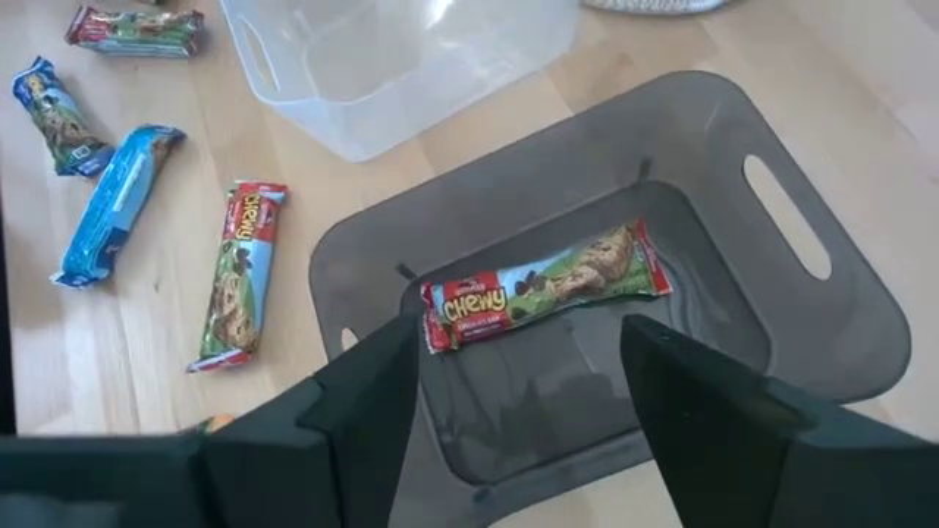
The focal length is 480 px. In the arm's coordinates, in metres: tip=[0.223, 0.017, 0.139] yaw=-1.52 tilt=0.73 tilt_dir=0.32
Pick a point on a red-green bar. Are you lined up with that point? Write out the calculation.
Red-green bar: at (543, 286)
Going straight down, the gripper lands at: (553, 389)
Error right in the image ≈ 0.000 m
Error up in the image ≈ 0.050 m
Image right, in the arm's axes = (cos(yaw), sin(yaw)) = (cos(-1.52), sin(-1.52)) = (0.051, -0.999)
Image up, in the arm's axes = (-sin(yaw), cos(yaw)) = (0.999, 0.051)
Move = error right × image right + error up × image up = 0.000 × (0.051, -0.999) + 0.050 × (0.999, 0.051) = (0.050, 0.003) m
New position = tip + move = (0.223, 0.017) + (0.050, 0.003) = (0.273, 0.020) m
Length of the move = √(0.050² + 0.003²) = 0.050 m
Lined up (within 0.02 m)? 0.050 ≥ 0.02, so no
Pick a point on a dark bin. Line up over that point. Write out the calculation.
Dark bin: at (822, 338)
Going straight down, the gripper lands at: (553, 389)
Error right in the image ≈ 0.113 m
Error up in the image ≈ 0.016 m
Image right, in the arm's axes = (cos(yaw), sin(yaw)) = (cos(-1.52), sin(-1.52)) = (0.051, -0.999)
Image up, in the arm's axes = (-sin(yaw), cos(yaw)) = (0.999, 0.051)
Move = error right × image right + error up × image up = 0.113 × (0.051, -0.999) + 0.016 × (0.999, 0.051) = (0.022, -0.112) m
New position = tip + move = (0.223, 0.017) + (0.022, -0.112) = (0.245, -0.095) m
Length of the move = √(0.022² + (-0.112)²) = 0.114 m
Lined up before the move (within 0.02 m)? 0.114 ≥ 0.02, so no
